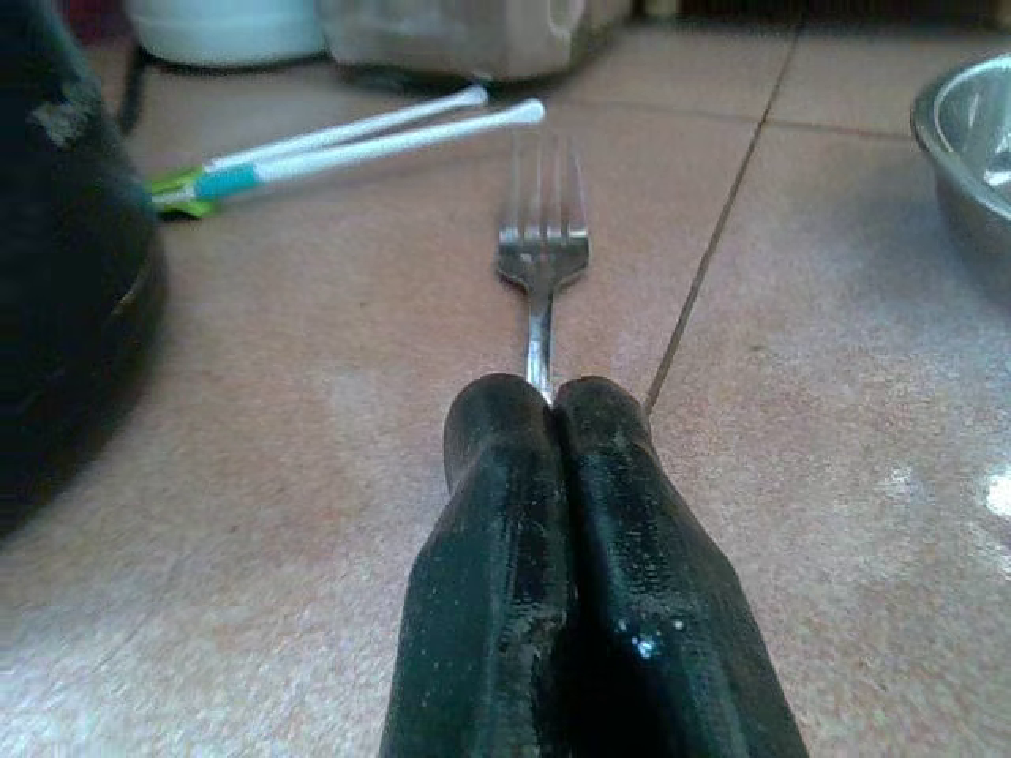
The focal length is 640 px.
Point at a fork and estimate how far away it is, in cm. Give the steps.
Pixel: (542, 232)
Opposite edges: (498, 267), (585, 267)
Size in the image = 585 - 498 = 87 px
Physical size ≈ 2.3 cm
Depth = focal length × physical size / size in the image = 640 × 2.3 / 87 = 16.9 cm
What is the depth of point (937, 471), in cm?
11.1
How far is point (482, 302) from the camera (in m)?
0.158
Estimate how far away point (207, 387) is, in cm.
14.2
